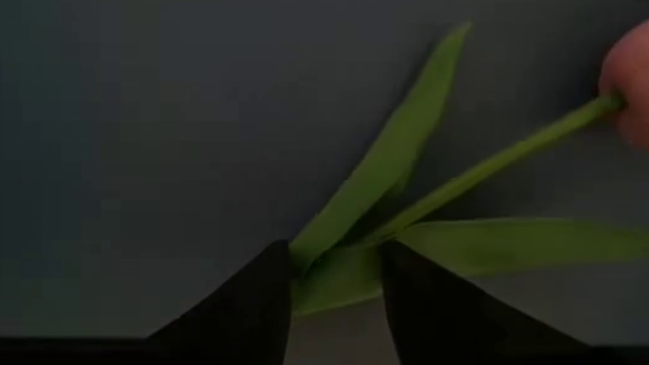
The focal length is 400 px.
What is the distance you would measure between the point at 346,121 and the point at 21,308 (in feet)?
0.386

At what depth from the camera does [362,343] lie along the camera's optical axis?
13.0 cm

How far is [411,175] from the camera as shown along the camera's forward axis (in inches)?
4.47

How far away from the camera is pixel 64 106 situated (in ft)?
0.340

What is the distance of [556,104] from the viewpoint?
109 millimetres

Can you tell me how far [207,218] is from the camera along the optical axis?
0.377 feet

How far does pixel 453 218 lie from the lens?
4.64 inches

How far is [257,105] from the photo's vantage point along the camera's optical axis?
0.106 meters

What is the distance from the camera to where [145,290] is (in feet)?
0.397

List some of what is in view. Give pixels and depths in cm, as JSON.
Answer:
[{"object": "pink tulip", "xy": [483, 167], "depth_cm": 11.2}]

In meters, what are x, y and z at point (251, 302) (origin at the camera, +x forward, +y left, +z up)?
(0.069, 0.013, -0.021)

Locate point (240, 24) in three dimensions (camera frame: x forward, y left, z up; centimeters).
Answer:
(10.0, 2.1, 4.0)

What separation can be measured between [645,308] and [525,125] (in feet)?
0.244
